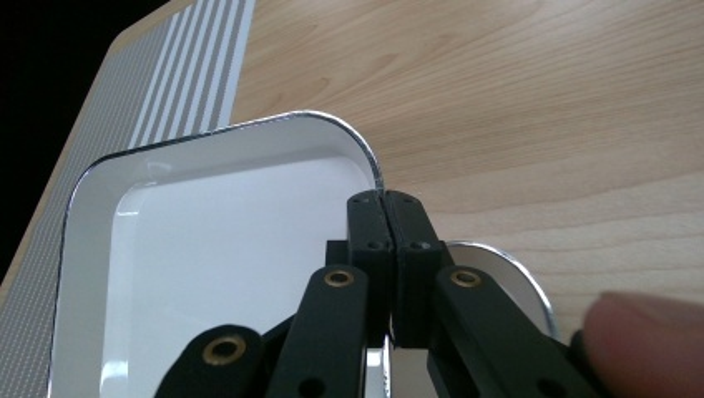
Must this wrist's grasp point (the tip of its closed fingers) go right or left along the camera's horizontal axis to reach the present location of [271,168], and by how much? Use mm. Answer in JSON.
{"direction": "left", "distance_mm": 47}

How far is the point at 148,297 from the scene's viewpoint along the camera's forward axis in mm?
180

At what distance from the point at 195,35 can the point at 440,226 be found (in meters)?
0.367

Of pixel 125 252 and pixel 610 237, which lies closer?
pixel 610 237

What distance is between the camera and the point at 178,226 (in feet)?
0.604

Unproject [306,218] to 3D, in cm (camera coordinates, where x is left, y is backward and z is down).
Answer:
(2.0, -15.9, 0.9)

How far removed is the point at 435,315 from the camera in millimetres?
75

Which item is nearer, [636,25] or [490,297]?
[490,297]

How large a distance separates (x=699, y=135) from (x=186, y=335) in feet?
0.739

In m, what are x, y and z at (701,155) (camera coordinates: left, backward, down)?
(-0.127, -0.131, -0.016)

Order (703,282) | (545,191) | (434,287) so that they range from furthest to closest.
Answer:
(545,191) > (703,282) > (434,287)

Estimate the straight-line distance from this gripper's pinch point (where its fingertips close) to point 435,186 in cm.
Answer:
7.5

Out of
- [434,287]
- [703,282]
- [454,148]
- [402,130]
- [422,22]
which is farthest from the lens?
[422,22]

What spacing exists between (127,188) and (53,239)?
0.262 metres

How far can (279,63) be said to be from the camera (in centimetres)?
29.0

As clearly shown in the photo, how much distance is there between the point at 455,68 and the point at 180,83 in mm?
291

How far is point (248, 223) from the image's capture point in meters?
0.170

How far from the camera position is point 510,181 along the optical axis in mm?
161

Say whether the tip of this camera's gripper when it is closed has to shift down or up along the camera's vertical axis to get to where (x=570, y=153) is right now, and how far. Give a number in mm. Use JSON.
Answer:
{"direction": "up", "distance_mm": 26}

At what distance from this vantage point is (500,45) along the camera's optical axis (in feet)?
0.628

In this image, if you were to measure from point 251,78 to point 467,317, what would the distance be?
29.0 cm

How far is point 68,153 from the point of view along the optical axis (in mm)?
450

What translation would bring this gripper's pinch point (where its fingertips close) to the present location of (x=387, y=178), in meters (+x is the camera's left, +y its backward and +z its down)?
(-0.011, -0.083, -0.018)

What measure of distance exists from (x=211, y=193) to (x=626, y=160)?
18.5cm

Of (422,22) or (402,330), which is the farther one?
(422,22)

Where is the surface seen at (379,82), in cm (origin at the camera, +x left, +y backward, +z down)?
(-1.8, -22.6, -7.3)

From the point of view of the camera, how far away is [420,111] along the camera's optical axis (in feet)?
0.658
